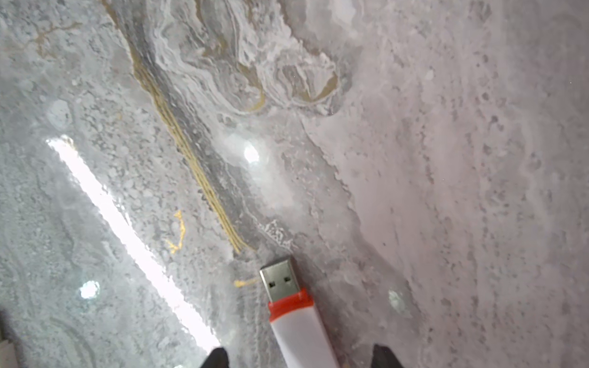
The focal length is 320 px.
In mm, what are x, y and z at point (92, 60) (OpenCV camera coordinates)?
(-77, -44, 122)

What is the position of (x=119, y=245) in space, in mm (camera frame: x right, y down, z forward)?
(-70, 23, 127)

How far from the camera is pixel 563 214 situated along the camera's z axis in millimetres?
113

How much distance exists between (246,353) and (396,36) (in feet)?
0.41

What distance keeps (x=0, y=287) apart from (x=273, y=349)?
0.12 m

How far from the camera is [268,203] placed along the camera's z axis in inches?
4.77

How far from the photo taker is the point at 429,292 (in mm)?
119

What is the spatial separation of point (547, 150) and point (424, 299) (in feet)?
0.22

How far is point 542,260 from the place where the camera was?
115mm

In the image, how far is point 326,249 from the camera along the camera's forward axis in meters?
0.12

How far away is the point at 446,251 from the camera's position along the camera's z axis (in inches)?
4.63

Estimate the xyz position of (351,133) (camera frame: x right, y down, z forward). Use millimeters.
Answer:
(21, -17, 117)

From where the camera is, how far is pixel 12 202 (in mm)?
129

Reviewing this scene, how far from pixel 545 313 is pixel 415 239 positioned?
0.179ft

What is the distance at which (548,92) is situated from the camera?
111mm

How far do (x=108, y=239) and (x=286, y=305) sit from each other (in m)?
0.08

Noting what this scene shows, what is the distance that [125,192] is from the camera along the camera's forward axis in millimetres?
125

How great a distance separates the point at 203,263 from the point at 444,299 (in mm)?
93
